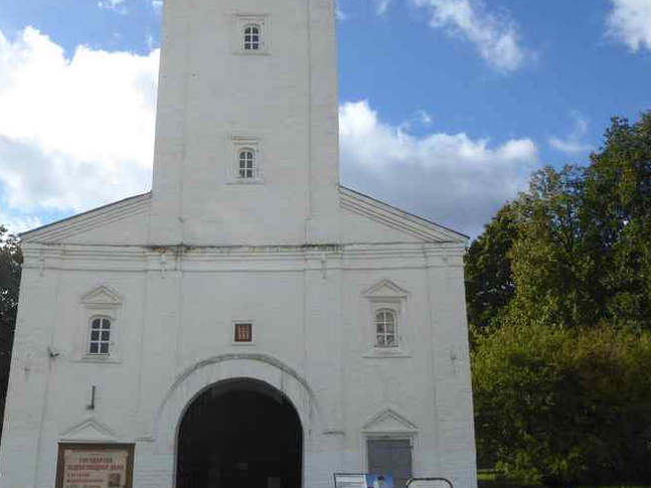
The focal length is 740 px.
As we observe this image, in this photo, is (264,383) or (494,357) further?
(494,357)

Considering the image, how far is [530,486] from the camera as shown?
2855 centimetres

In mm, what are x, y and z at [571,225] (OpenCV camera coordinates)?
(10891, -821, 34002)

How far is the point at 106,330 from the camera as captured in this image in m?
18.6

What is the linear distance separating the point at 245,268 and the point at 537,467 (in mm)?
10013

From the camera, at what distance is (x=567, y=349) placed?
2234 centimetres

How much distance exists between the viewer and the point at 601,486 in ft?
74.6

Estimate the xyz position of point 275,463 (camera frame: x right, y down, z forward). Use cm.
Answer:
(-168, 722, 2437)

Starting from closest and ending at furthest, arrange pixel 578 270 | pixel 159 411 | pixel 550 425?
pixel 159 411 < pixel 550 425 < pixel 578 270

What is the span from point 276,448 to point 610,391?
33.9ft

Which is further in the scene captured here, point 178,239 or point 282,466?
point 282,466

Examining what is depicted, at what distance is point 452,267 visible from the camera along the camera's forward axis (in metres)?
19.3

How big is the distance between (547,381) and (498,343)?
238 centimetres

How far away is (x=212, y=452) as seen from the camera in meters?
23.1

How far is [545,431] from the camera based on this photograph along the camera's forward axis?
21.2m

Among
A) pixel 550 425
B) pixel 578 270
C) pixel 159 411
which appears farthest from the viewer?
pixel 578 270

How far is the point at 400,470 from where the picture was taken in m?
17.9

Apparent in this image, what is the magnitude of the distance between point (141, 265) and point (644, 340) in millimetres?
15169

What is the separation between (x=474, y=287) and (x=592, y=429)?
19.6 metres

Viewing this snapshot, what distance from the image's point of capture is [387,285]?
62.8ft

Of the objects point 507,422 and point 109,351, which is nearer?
point 109,351

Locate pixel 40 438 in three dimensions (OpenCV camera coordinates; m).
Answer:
(-6.89, 4.70, 17.44)

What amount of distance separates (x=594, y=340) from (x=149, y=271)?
13.5 metres
